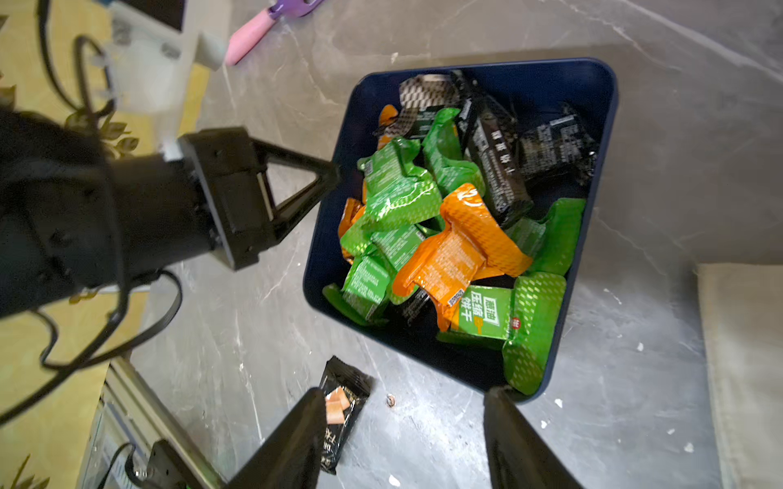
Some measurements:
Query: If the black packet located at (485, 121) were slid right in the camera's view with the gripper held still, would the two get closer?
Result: No.
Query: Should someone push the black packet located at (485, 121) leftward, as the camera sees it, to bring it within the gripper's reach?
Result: Yes.
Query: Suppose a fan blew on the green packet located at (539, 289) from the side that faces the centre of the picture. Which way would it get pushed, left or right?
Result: Right.
